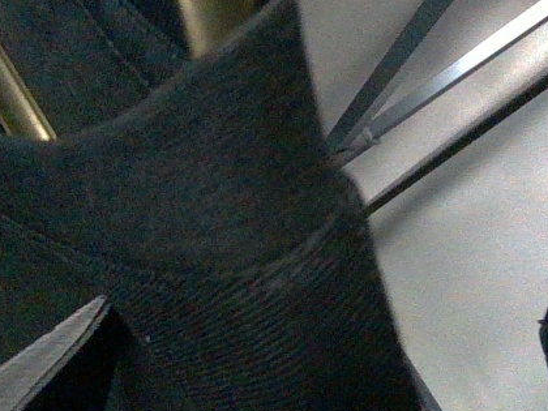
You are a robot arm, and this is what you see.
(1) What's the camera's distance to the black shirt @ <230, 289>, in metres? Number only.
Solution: 0.065
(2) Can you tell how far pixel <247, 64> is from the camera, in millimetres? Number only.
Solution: 62
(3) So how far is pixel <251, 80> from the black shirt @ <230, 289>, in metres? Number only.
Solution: 0.026
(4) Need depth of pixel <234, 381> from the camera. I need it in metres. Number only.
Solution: 0.072
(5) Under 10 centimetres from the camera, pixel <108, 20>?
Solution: yes
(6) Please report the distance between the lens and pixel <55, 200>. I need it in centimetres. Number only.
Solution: 7.7
